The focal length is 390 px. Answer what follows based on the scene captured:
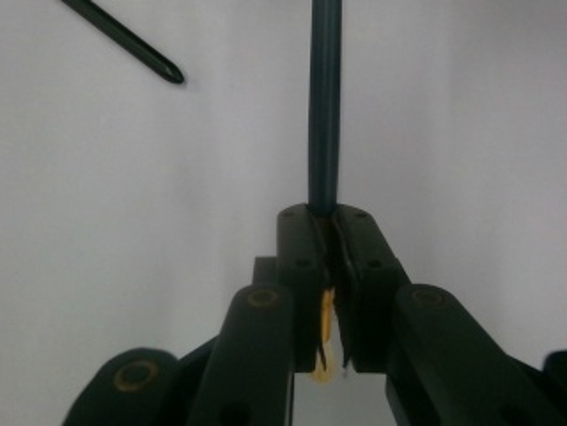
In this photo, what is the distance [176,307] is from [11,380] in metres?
0.062

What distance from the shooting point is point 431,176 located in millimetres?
162

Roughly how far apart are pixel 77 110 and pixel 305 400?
5.61 inches

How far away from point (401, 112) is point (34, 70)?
15.0cm

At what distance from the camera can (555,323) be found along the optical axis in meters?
0.161

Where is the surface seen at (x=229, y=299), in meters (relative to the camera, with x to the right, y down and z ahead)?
(-0.021, 0.033, 0.147)

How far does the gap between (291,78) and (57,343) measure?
0.136 m

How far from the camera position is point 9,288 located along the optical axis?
0.459 ft

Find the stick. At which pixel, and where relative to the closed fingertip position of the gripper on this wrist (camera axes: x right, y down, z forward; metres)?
(325, 107), offset (-0.001, -0.030, -0.031)

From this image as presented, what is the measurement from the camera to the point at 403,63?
0.167 metres

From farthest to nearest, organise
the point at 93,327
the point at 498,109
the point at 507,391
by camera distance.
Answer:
the point at 498,109
the point at 93,327
the point at 507,391

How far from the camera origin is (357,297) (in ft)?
0.237

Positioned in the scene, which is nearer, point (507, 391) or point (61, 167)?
point (507, 391)

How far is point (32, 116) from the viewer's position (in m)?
0.148

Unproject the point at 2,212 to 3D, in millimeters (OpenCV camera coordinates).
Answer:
(-105, 0, 143)

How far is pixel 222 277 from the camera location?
0.148 metres

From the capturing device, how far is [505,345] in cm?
15.7

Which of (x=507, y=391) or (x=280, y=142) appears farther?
(x=280, y=142)
